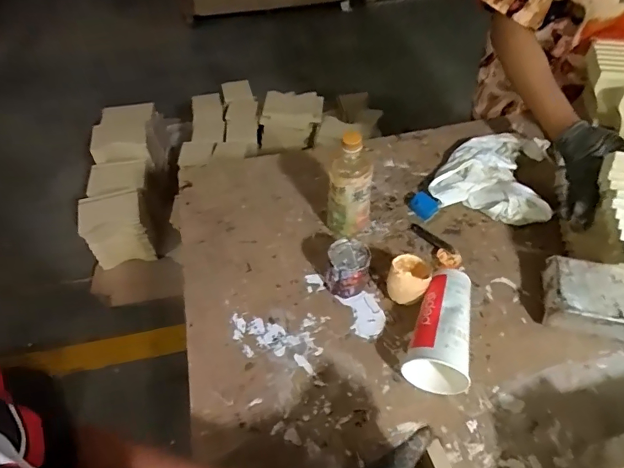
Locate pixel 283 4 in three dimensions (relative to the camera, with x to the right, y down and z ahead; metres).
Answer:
(-0.155, -1.230, 2.361)

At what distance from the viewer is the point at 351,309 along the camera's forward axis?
68.4cm

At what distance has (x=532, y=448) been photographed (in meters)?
0.571

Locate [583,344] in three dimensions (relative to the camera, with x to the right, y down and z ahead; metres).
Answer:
(0.402, 0.163, 0.653)

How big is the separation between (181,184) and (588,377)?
748 millimetres

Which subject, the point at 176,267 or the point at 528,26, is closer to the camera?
the point at 528,26

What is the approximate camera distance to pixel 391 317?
679mm

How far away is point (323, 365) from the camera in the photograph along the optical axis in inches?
24.88

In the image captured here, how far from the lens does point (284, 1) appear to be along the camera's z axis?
233.4 cm

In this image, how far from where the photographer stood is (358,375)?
2.041ft

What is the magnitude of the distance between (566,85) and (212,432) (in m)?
0.894

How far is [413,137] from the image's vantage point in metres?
0.906

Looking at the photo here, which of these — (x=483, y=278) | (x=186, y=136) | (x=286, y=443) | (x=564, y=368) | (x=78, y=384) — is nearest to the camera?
(x=286, y=443)

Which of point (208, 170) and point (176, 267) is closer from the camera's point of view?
point (208, 170)

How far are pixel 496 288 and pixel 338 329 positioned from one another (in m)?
0.270

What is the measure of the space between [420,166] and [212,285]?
18.02 inches

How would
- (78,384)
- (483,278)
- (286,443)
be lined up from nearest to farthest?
1. (286,443)
2. (483,278)
3. (78,384)

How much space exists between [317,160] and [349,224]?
179 mm

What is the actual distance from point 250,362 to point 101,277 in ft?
3.762

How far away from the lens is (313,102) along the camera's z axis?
4.915 feet

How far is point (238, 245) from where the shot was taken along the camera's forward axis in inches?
29.78

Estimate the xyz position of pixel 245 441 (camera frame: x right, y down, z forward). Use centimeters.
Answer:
(-8.6, 26.9, 57.2)

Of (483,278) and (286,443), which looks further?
(483,278)
